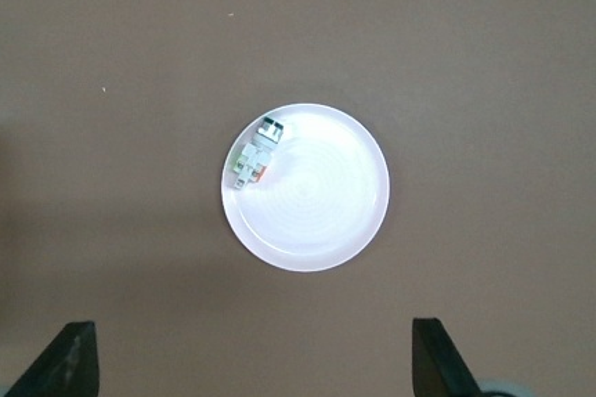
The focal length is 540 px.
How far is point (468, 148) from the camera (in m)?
0.61
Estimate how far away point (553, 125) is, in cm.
60.7
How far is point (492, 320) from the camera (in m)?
0.60
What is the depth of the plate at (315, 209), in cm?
59.5
